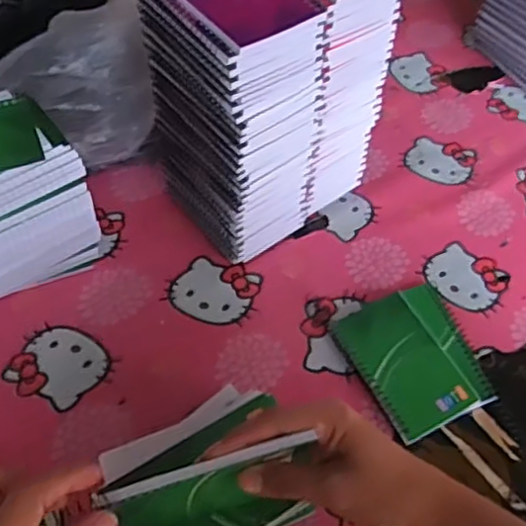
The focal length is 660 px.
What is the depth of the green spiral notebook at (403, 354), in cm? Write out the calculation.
Edge pixels: (376, 299), (448, 423)
Real span ≈ 13.5 cm
Span in the image = √((448 - 376)² + (423 - 299)²) = 143 px
Depth = focal length × real span / span in the image = 660 × 13.5 / 143 = 62.3 cm
